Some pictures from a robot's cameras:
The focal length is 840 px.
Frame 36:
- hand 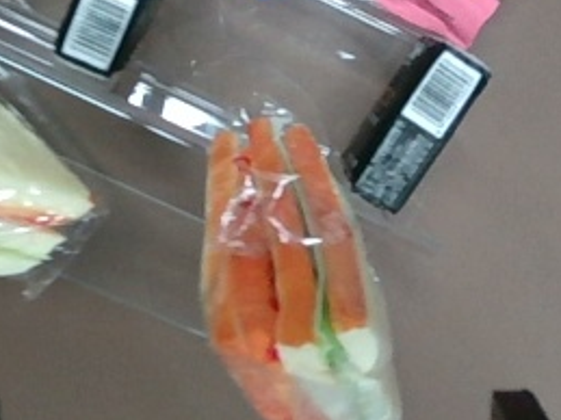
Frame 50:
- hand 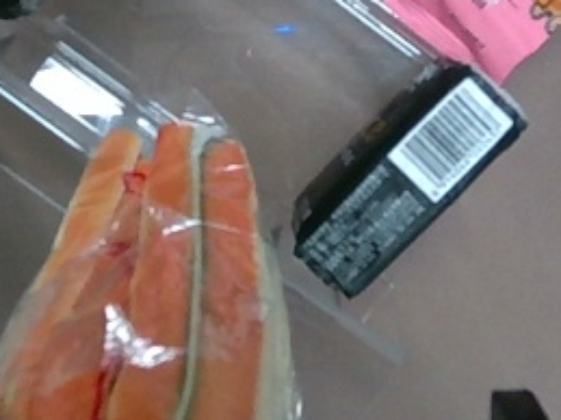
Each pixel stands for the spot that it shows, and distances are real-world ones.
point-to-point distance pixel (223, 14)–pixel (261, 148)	63 mm
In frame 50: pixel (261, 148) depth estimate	379 mm
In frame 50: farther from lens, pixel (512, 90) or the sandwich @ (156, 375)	pixel (512, 90)
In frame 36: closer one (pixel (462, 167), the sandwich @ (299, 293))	the sandwich @ (299, 293)
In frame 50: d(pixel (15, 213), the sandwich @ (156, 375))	253 mm
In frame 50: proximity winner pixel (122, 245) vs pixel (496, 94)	pixel (122, 245)
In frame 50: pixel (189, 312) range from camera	169 mm
